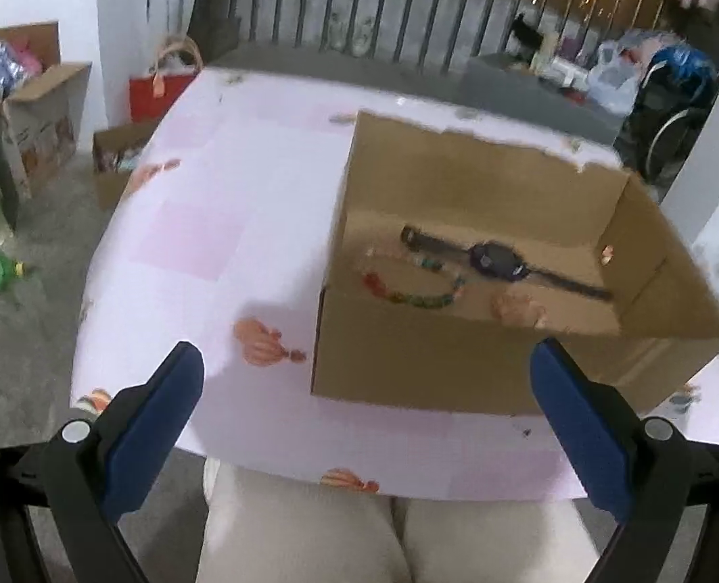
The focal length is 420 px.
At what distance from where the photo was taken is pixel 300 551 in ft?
0.820

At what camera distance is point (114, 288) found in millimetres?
314

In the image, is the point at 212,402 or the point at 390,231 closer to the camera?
the point at 212,402

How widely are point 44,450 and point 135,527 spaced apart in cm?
72.5

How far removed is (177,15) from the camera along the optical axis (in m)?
1.077

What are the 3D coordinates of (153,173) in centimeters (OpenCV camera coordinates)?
(-23.7, -12.8, 42.2)

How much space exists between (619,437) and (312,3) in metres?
2.474

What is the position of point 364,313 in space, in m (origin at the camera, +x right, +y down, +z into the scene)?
(0.002, 0.011, 0.205)

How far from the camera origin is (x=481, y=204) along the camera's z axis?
40.9 centimetres

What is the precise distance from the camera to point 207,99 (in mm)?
555

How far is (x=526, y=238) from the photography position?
43.5 centimetres

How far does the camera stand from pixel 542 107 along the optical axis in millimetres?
1114

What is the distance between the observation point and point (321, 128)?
538 mm

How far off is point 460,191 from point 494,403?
0.714 ft

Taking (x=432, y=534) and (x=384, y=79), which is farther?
(x=384, y=79)

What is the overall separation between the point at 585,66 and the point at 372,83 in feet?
3.502

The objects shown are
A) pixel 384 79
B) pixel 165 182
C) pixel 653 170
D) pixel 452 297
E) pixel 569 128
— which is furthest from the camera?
pixel 384 79

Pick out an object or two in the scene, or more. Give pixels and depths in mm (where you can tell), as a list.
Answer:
- pink table (203,235): 368 mm
- black wristwatch (494,262): 387 mm
- multicoloured bead bracelet (423,301)
- open cardboard box (433,377): 250 mm
- small pink bead bracelet (515,309)
